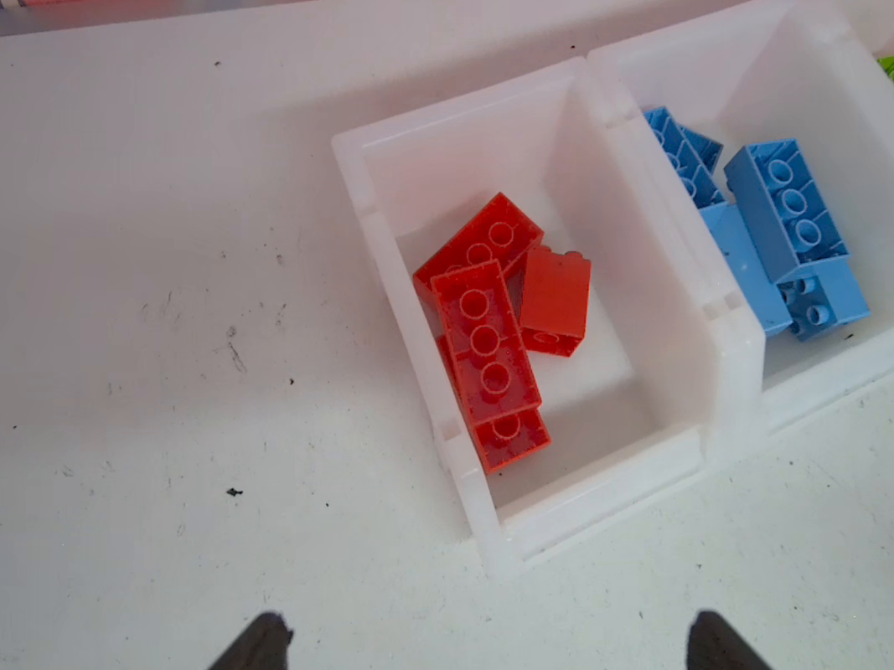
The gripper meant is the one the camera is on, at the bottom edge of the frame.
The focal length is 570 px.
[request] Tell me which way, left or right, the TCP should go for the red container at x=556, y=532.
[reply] right
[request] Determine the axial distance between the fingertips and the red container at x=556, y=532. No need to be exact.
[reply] 11 centimeters
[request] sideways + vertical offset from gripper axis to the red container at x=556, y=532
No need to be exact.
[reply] 3 centimeters to the right, 9 centimeters down
